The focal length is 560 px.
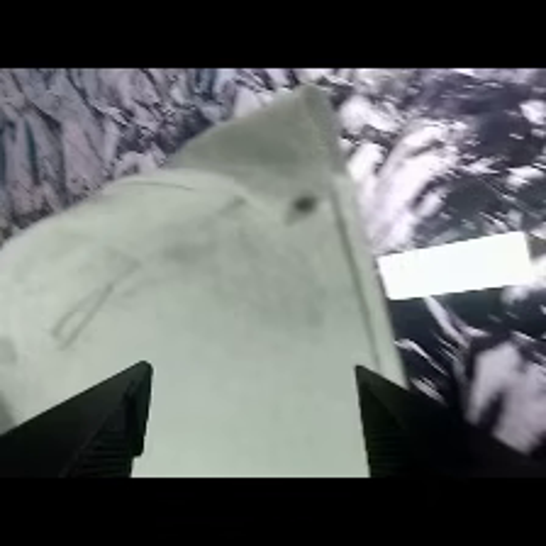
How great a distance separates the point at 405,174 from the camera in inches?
10.50

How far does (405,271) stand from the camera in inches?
11.19

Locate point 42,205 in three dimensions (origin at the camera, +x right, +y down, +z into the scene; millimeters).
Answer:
(-151, -75, 433)

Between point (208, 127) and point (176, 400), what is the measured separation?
200mm

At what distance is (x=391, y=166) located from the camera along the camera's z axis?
0.886 ft

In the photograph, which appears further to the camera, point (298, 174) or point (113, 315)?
point (113, 315)

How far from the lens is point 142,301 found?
1.320ft

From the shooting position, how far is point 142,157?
1.169 ft

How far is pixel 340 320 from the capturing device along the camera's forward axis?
1.041 ft

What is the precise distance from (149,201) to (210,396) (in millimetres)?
141

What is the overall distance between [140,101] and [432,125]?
178mm

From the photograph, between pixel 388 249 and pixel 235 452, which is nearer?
pixel 388 249

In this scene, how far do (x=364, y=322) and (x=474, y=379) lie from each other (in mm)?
62

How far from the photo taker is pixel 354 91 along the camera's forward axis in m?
0.269

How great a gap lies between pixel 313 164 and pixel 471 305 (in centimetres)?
10.6

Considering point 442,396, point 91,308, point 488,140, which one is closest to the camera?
point 488,140

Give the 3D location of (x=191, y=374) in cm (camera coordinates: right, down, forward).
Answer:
(-3.3, 5.1, 39.8)

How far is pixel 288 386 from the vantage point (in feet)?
1.162

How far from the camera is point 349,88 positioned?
0.270 m

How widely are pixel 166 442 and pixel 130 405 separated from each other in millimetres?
304

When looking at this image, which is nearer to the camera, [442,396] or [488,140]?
[488,140]

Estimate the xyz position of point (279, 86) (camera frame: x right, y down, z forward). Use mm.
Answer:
(21, -111, 288)

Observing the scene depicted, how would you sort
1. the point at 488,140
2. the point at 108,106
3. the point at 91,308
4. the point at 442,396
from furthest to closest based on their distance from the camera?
the point at 91,308 > the point at 108,106 > the point at 442,396 > the point at 488,140
